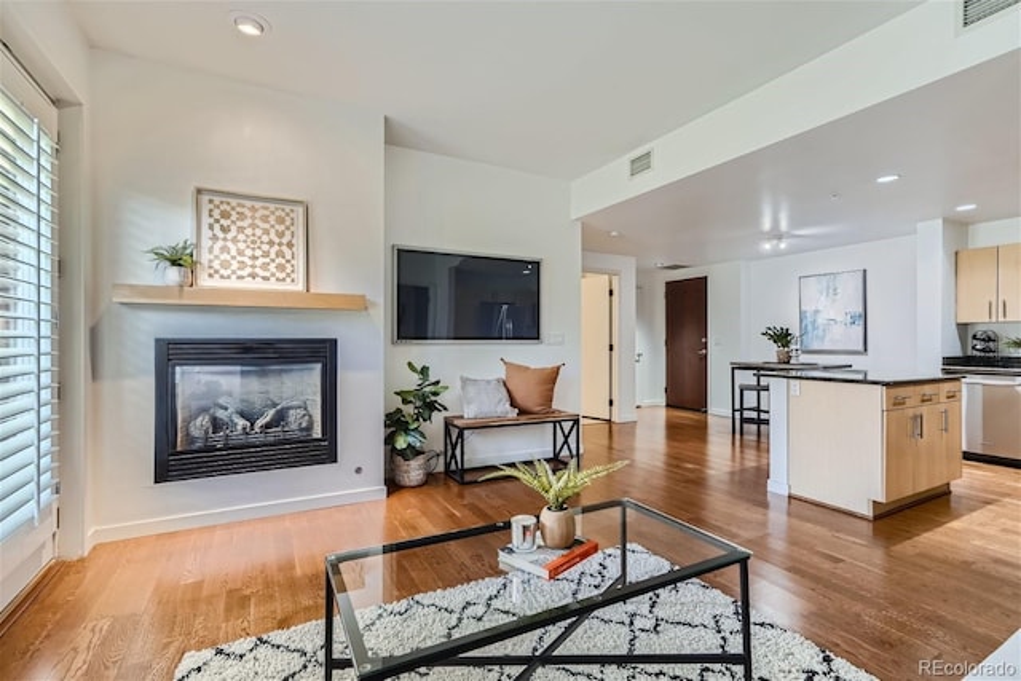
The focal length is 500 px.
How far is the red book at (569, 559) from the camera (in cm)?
158.3
